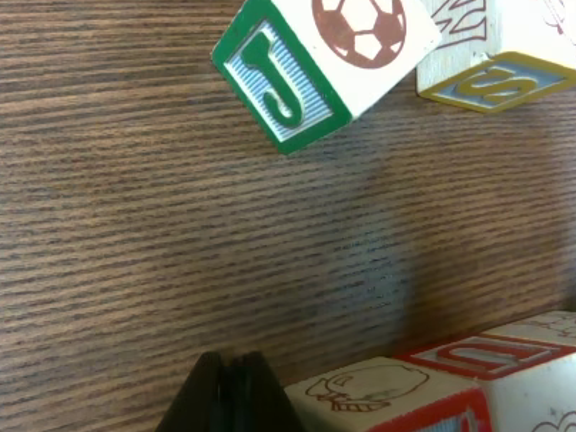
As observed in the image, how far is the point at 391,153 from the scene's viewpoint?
128mm

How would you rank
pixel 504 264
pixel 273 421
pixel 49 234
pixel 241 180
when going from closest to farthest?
pixel 273 421 < pixel 49 234 < pixel 241 180 < pixel 504 264

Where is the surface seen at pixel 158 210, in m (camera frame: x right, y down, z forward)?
(-0.028, -0.001, 0.097)

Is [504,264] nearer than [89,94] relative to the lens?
No

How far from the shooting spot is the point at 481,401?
9.2cm

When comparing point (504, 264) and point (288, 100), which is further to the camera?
point (504, 264)

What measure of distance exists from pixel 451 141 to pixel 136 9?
9.2cm

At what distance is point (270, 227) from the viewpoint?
0.357ft

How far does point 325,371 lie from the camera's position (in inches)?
4.38

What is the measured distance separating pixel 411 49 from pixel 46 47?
73 mm

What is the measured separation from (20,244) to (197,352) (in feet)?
0.138

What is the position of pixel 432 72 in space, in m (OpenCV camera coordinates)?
(0.038, -0.038, 0.126)

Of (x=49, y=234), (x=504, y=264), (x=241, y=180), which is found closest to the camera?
(x=49, y=234)

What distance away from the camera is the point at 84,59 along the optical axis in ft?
0.305

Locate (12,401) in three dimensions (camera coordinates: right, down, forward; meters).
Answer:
(-0.051, 0.035, 0.080)

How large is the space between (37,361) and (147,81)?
0.202ft

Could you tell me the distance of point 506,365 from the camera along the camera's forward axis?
4.01 inches

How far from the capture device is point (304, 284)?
0.111m

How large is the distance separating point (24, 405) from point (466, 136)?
131 millimetres

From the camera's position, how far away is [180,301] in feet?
0.318

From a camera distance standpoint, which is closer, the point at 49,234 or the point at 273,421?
the point at 273,421

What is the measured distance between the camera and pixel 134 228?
94mm

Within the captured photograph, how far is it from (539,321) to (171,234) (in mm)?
103
